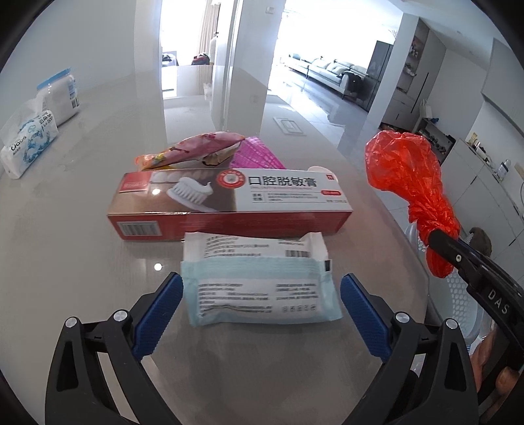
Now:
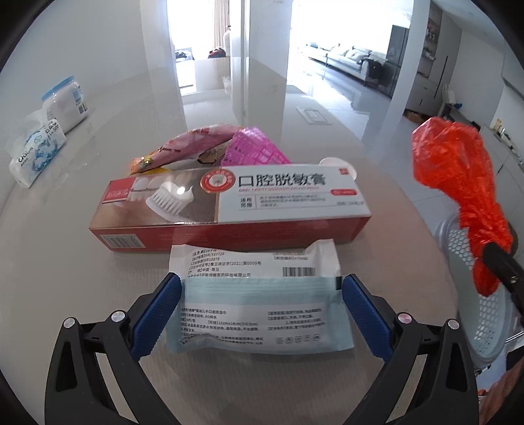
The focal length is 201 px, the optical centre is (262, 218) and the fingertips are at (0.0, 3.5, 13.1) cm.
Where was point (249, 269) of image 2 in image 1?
[259, 251]
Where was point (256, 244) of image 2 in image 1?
[263, 232]
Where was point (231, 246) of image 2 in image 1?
[242, 233]
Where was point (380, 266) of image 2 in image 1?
[359, 252]
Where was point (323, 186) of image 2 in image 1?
[315, 187]
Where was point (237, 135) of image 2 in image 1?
[244, 142]
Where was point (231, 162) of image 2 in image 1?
[238, 165]
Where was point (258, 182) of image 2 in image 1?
[265, 182]
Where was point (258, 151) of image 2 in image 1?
[260, 157]
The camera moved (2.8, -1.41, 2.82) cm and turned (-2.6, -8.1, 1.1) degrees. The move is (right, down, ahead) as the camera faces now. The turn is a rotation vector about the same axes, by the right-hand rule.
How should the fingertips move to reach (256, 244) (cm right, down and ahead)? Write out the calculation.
Same point in image 1: (263, 232)
Lens distortion: small
Without the rotation = (263, 232) rotated by (2.6, 8.1, -1.1) degrees = (292, 223)
Disparity in x = 292 - 256 = 36 px
Pixels from centre = 292 - 262 = 30 px
Depth = (focal length × move right - pixels from centre × move ahead) / disparity = (201 × 2.8 - 30 × 2.82) / 36 = (562.8 - 84.6) / 36 = 478.2 / 36 = 13.3 cm
Right of the camera = (x - centre x) × depth / focal length = (256 - 262) × 13.3 / 201 = -0.4 cm
Down from the camera = (y - centre y) × depth / focal length = (244 - 218) × 13.3 / 201 = 1.7 cm
Offset = (right, down, depth) - fingertips = (-0.4, 1.7, 13.3) - (0.0, 3.5, 13.1) = (-0.4, -1.8, 0.2) cm
Would closing now pinch that exact spot? maybe
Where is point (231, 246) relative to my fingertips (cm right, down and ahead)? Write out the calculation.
Same point in image 1: (242, 233)
Lens distortion: small
Without the rotation = (242, 233) rotated by (2.6, 8.1, -1.1) degrees = (271, 224)
Disparity in x = 271 - 231 = 40 px
Pixels from centre = 271 - 262 = 9 px
Depth = (focal length × move right - pixels from centre × move ahead) / disparity = (201 × 2.8 - 9 × 2.82) / 40 = (562.8 - 25.38) / 40 = 537.42 / 40 = 13.4 cm
Right of the camera = (x - centre x) × depth / focal length = (231 - 262) × 13.4 / 201 = -2.1 cm
Down from the camera = (y - centre y) × depth / focal length = (246 - 218) × 13.4 / 201 = 1.9 cm
Offset = (right, down, depth) - fingertips = (-2.1, 1.9, 13.4) - (0.0, 3.5, 13.1) = (-2.1, -1.6, 0.3) cm
Would closing now pinch that exact spot? maybe
